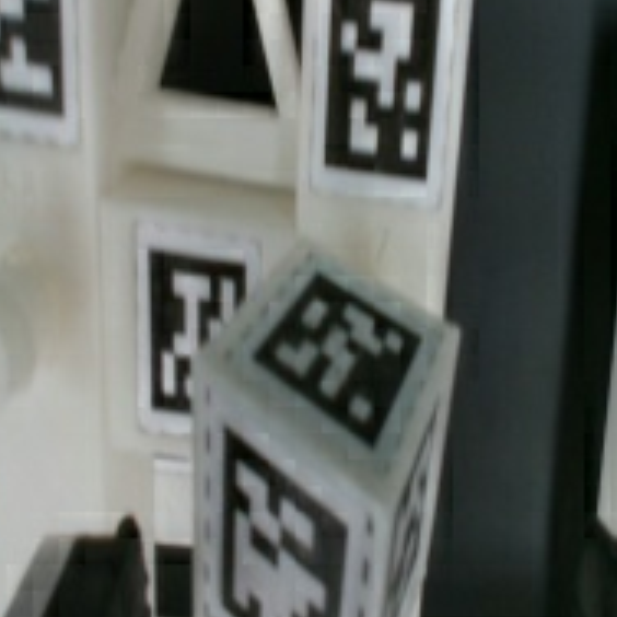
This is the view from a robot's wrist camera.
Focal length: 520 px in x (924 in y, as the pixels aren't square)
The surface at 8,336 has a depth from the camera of 98 mm.
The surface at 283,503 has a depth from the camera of 71 mm.
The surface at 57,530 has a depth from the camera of 117 mm.
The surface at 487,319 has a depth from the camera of 204 mm.
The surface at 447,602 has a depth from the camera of 228 mm.
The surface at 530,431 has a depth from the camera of 211 mm.
